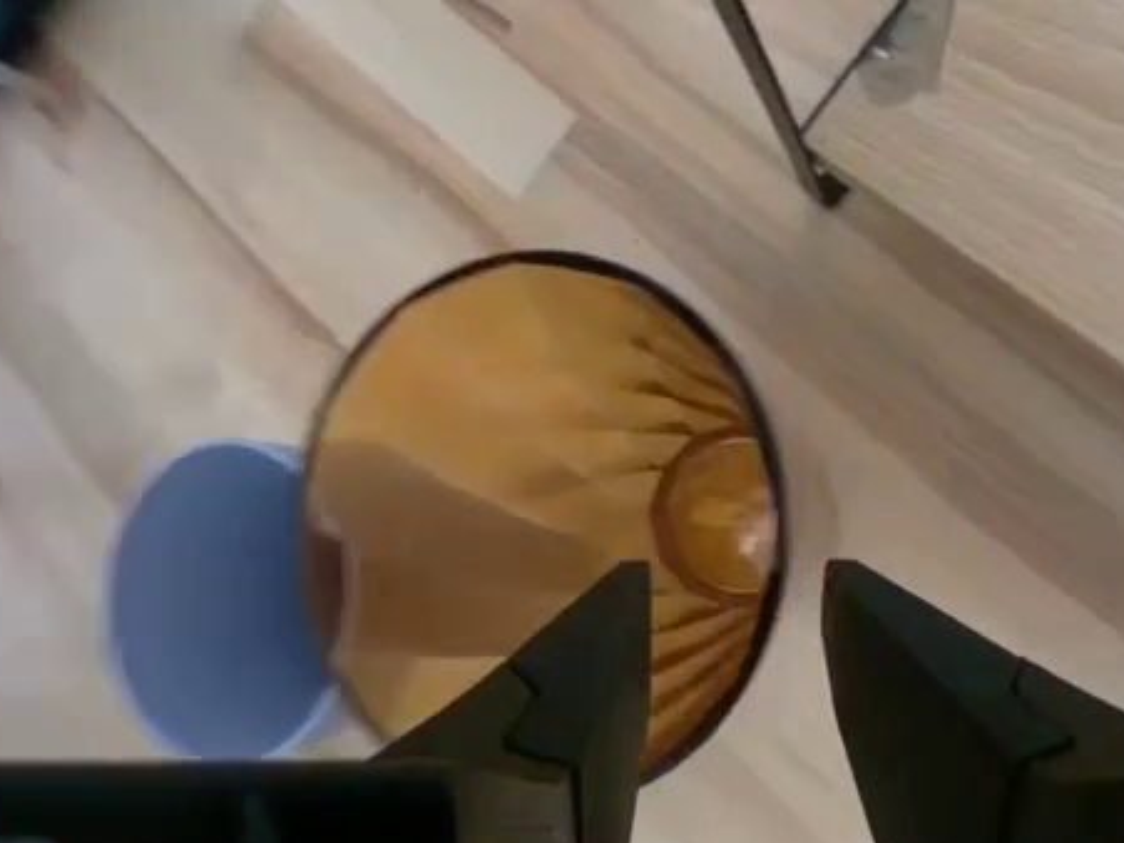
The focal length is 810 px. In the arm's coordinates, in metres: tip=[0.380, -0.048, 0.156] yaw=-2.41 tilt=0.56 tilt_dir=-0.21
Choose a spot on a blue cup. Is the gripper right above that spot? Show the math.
Blue cup: at (222, 672)
Going straight down, the gripper lands at: (880, 550)
Gap right in the picture ≈ -0.156 m
Gap up in the picture ≈ -0.030 m
Picture right, in the arm's axes = (cos(yaw), sin(yaw)) = (cos(-2.41), sin(-2.41)) = (-0.744, -0.668)
Picture up, in the arm's axes = (-sin(yaw), cos(yaw)) = (0.668, -0.744)
Move = gap right × picture right + gap up × picture up = -0.156 × (-0.744, -0.668) + (-0.030) × (0.668, -0.744) = (0.096, 0.127) m
Goal = tip + move = (0.380, -0.048) + (0.096, 0.127) = (0.476, 0.079) m
Length of the move = √(0.096² + 0.127²) = 0.159 m
Lined up (within 0.02 m)? 0.159 ≥ 0.02, so no
